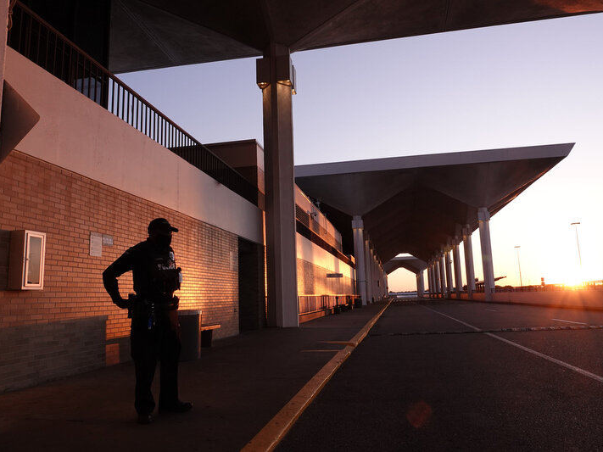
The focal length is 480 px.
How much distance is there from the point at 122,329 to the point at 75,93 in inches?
162

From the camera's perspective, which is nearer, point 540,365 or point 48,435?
point 48,435

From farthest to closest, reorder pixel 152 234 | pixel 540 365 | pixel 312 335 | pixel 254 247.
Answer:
pixel 254 247, pixel 312 335, pixel 540 365, pixel 152 234

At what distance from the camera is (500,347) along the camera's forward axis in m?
9.35

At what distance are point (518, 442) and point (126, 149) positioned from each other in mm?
8146

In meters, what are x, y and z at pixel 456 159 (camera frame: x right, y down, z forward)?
(13.57, -5.78, 42.07)

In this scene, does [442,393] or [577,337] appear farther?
[577,337]

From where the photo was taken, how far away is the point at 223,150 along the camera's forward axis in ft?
62.7

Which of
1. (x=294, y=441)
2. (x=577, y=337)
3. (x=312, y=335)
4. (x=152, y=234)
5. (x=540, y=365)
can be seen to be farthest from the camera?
(x=312, y=335)

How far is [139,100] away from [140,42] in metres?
10.6

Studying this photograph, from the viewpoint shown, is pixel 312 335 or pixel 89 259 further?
pixel 312 335

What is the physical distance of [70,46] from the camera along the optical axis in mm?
8388

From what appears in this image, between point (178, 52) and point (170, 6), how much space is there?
362cm

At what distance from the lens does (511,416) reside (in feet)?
14.3

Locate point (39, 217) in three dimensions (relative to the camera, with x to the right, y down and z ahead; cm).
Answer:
(-361, -12, 673)

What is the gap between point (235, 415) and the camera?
450 cm

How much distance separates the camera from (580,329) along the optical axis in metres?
12.3

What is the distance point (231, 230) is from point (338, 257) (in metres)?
32.3

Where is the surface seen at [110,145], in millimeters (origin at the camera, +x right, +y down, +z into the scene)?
(-3402, -1437, 8697)

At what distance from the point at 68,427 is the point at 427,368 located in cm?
506

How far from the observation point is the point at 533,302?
33.0 m

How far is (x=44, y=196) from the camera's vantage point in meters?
6.85

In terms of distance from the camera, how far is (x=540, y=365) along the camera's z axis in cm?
699
